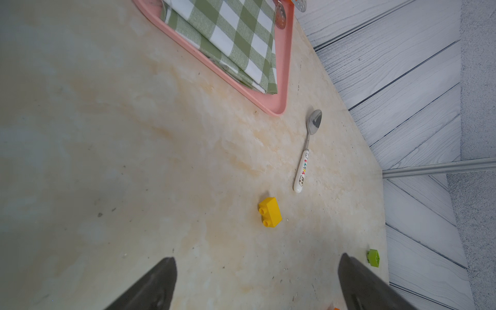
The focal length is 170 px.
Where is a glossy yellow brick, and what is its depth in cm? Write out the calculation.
Location: (270, 211)
Edges: (261, 215), (279, 209)
Apparent size = √((279 - 261)² + (215 - 209)²) = 19 px
Real size ≈ 2.6 cm
Distance from the camera = focal length × real size / apparent size = 170 × 2.6 / 19 = 23.3 cm
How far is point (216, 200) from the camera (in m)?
0.187
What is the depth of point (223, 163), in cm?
20.0
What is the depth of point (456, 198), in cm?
66.1
